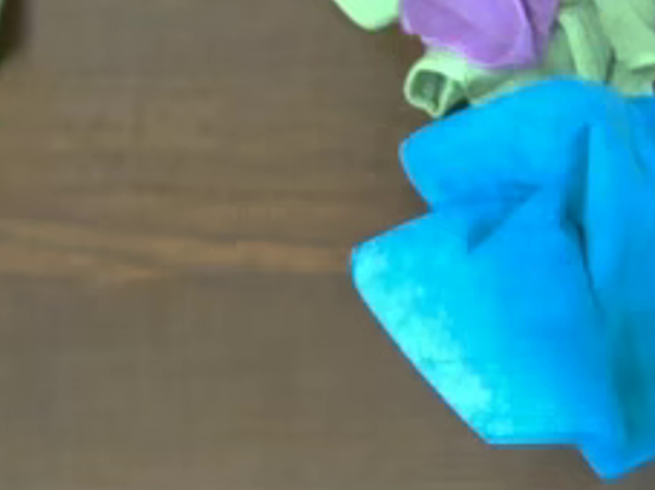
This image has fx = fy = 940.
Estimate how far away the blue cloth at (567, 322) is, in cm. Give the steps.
Physical size ≈ 18.7 cm
Edges: (485, 106), (624, 470)
Apparent size = √((624 − 485)² + (470 − 106)²) = 390 px
Distance from the camera = focal length × physical size ÷ apparent size = 940 × 18.7 ÷ 390 = 45.1 cm
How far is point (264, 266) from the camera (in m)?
0.482
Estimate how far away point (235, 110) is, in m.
0.519
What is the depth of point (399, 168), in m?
0.508
